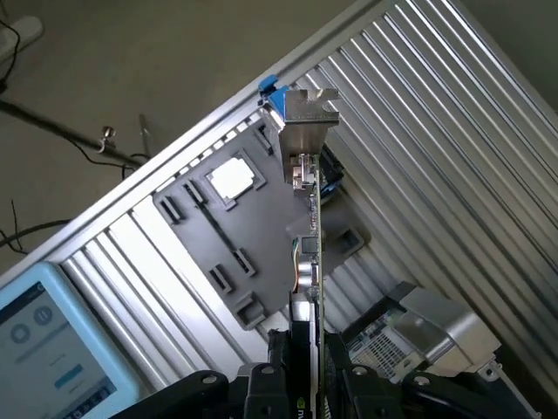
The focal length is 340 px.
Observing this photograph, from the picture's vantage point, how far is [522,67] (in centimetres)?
51.2

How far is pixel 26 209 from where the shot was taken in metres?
1.29

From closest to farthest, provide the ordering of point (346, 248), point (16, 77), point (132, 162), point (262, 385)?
point (262, 385)
point (346, 248)
point (132, 162)
point (16, 77)

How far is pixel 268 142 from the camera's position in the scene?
41.8cm

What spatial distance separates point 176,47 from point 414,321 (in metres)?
1.35

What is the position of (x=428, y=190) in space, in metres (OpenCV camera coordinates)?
(0.203, -0.031, 0.462)

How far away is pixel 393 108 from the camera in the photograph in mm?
468

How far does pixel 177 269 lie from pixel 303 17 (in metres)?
1.25

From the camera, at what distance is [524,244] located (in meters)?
0.46

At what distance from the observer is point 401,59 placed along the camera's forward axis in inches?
18.59

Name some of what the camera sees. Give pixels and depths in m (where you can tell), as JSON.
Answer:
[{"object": "grey parts holder", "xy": [223, 240], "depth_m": 0.423}, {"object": "gpu", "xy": [309, 236]}]

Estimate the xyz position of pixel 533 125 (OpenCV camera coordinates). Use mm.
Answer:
(351, -122, 467)

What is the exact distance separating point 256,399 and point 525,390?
307 mm

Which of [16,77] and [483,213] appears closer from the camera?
[483,213]

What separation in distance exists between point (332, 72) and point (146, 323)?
0.42 m

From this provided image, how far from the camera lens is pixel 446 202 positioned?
0.46 meters

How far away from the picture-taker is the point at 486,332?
0.931 feet

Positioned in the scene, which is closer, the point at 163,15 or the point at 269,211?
the point at 269,211
